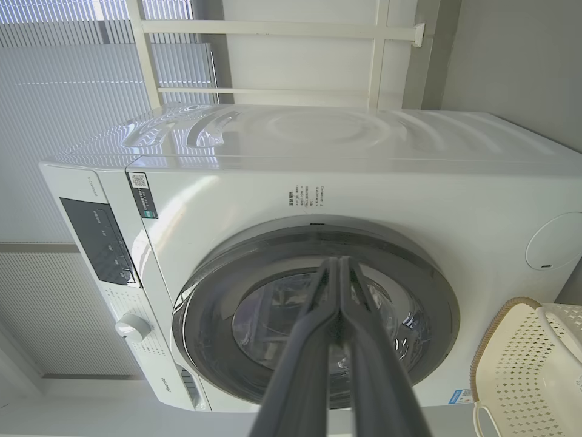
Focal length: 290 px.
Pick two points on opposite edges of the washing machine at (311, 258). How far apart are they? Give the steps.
Actual size ≈ 74.4 cm
Edges: (85, 258), (579, 258)
Apparent size = 579 - 85 = 494 px
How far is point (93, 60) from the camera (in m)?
0.910
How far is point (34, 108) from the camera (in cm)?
96.7
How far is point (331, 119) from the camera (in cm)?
56.2
